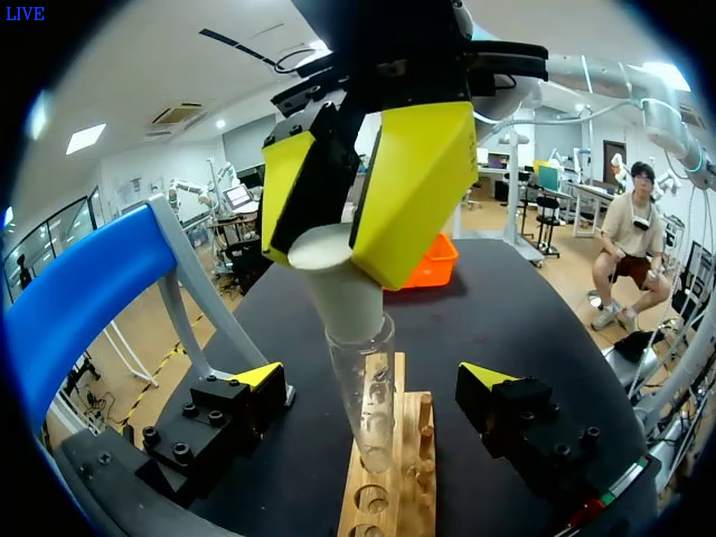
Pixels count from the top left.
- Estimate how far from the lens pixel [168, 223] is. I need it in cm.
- The z-distance from the camera to pixel [168, 223] is 15.5 cm.
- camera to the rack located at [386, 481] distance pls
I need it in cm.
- As far as I can tell, the rack located at [386, 481] is 15.5 cm from the camera.
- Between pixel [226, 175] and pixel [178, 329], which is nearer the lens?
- When pixel [178, 329] and pixel [226, 175] are compared by distance to the camera, the closer is pixel [178, 329].
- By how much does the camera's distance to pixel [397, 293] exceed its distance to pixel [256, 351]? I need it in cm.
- Measured from the camera, pixel [397, 293] sits behind pixel [256, 351] by 22.1 cm.
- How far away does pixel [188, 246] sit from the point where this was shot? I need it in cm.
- The camera sees pixel [188, 246] at a depth of 17.2 cm.
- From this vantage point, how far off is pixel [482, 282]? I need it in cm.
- The picture puts pixel [482, 282] at a depth of 45.4 cm.
